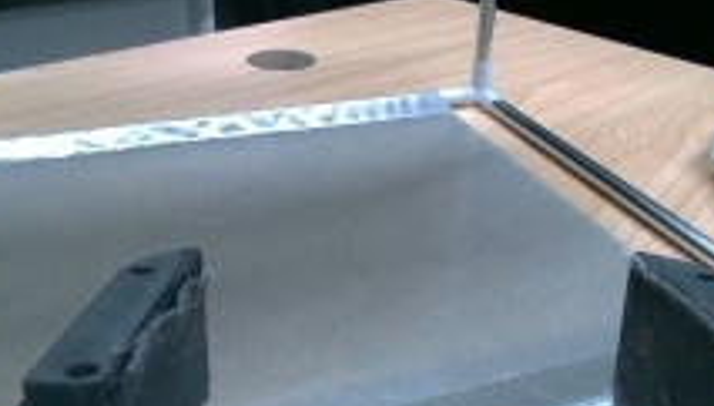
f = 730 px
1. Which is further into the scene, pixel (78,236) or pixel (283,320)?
pixel (78,236)
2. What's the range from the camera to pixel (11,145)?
38.6cm
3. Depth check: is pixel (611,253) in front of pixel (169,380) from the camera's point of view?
no
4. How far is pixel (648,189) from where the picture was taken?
37.4cm
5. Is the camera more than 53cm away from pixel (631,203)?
no
